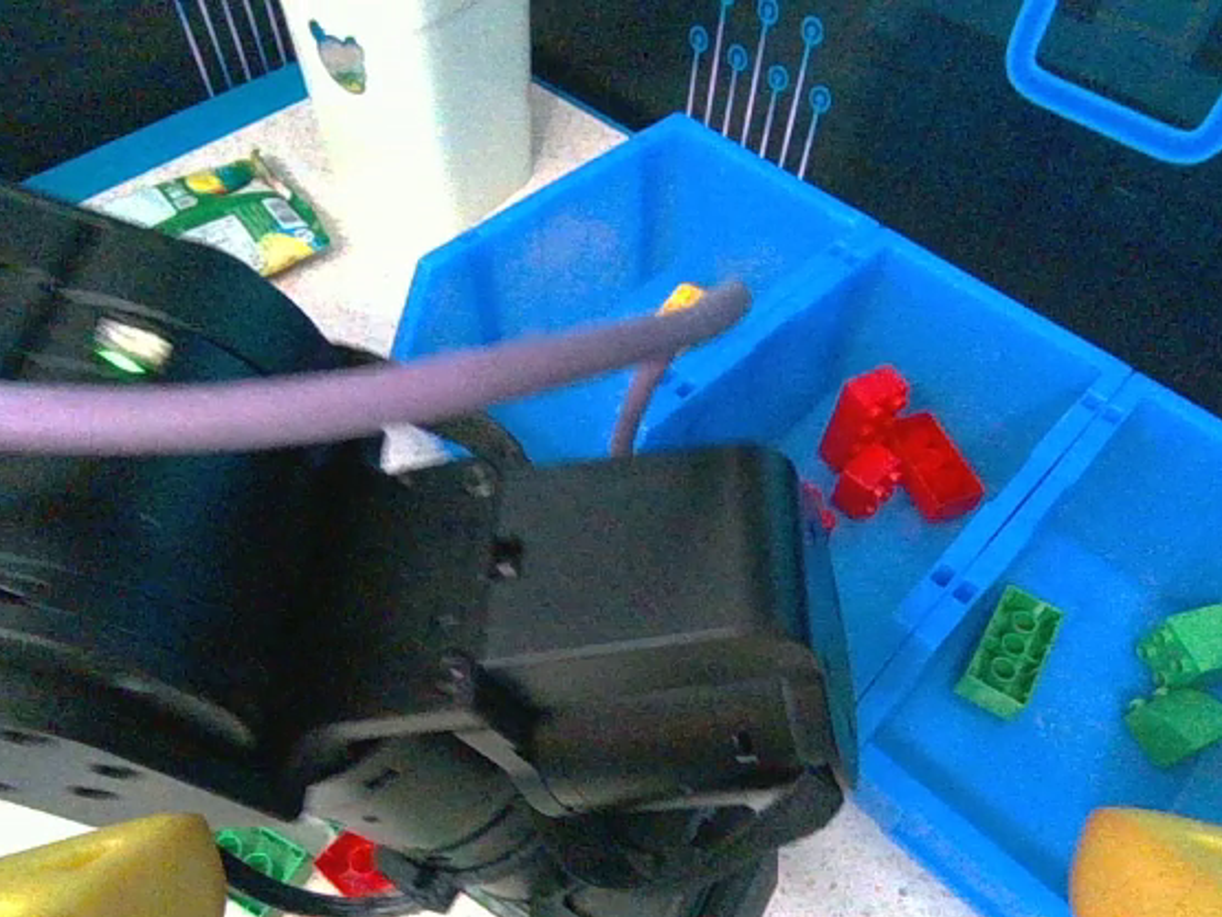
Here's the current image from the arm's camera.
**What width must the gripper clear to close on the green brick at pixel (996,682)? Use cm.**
3.0 cm

